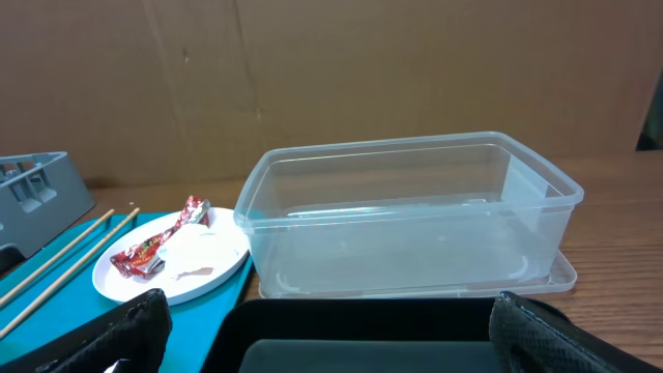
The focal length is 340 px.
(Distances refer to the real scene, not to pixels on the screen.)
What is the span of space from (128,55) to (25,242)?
326 mm

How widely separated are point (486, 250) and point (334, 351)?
6.41 inches

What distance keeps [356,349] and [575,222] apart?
1.073ft

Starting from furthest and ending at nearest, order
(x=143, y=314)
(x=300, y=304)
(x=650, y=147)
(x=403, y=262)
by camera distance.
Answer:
(x=650, y=147)
(x=403, y=262)
(x=300, y=304)
(x=143, y=314)

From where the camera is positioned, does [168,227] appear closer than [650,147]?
Yes

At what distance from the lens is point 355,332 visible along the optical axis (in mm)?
291

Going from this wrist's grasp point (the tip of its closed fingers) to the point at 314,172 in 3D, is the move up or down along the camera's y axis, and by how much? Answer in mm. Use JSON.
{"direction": "up", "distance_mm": 52}

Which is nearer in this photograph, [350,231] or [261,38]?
[350,231]

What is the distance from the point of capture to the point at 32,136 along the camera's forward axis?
25.11 inches

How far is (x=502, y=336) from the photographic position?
0.291ft

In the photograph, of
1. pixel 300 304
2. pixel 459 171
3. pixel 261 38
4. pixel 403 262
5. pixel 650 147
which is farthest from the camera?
pixel 650 147

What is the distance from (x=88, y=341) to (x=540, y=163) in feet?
1.261

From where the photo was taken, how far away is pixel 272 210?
0.428 metres

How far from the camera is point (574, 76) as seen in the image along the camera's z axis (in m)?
0.538

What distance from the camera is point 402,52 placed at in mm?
537

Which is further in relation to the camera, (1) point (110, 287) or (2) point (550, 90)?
(2) point (550, 90)

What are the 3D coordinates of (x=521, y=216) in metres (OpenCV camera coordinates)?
(0.165, 0.027, 0.286)

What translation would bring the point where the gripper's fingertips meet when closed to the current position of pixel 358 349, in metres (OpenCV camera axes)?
(0.026, 0.105, 0.190)

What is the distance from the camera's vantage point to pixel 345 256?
1.023ft

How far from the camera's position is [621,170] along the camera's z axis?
1.732ft

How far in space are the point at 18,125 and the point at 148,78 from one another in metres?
0.291

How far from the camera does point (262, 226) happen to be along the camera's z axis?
296 millimetres

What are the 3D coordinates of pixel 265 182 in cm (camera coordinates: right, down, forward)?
(-7.6, -0.3, 40.7)

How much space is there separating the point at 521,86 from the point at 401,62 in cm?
20.4

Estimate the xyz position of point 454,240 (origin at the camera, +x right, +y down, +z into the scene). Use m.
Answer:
(0.112, 0.050, 0.298)

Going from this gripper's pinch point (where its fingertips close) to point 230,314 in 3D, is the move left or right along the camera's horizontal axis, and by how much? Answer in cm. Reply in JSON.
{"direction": "left", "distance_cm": 8.2}

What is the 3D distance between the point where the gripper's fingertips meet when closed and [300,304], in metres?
0.206
